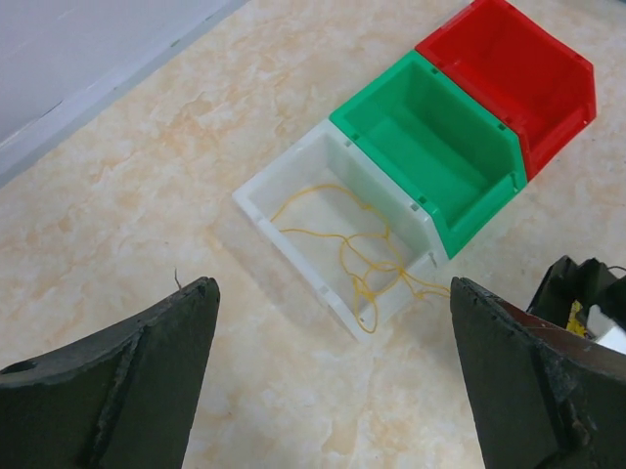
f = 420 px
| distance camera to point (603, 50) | 512 millimeters |
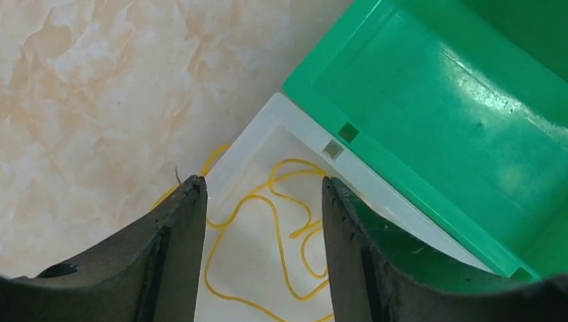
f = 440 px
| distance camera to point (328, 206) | 128 millimeters |
